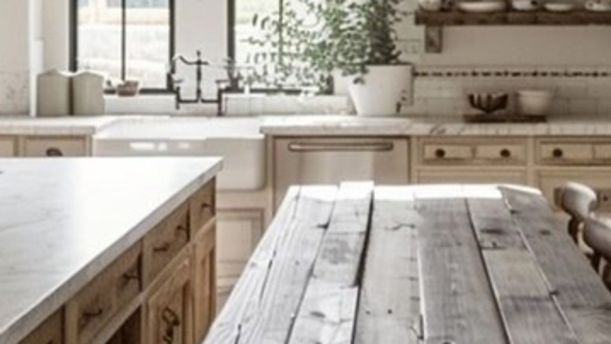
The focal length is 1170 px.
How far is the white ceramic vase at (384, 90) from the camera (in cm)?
593.4
